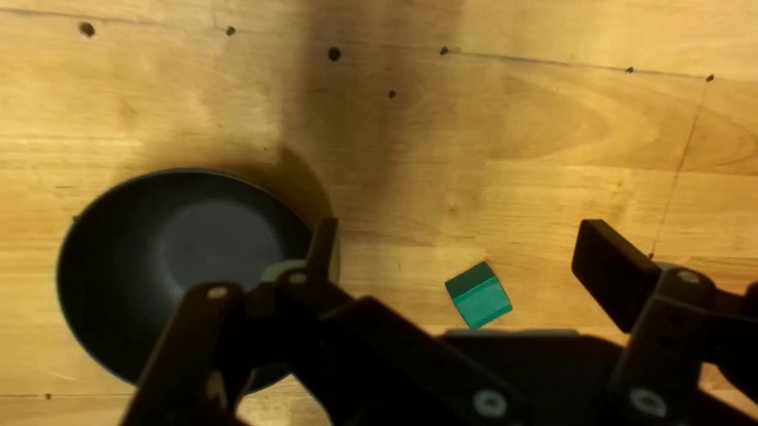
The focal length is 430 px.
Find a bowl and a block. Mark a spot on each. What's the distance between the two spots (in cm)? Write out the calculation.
Bowl: at (201, 248), depth ~ 33.1 cm
Block: at (479, 296), depth ~ 35.6 cm
Gap in the image plane ~ 22.1 cm
Depth gap = 35.6 - 33.1 = 2.5 cm
Total distance = sqrt(gap in the image plane**2 + depth gap**2) = sqrt(22.1**2 + 2.5**2) = 22.2 cm
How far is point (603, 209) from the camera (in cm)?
35.4
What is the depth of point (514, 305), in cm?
37.3
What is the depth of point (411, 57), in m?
0.305
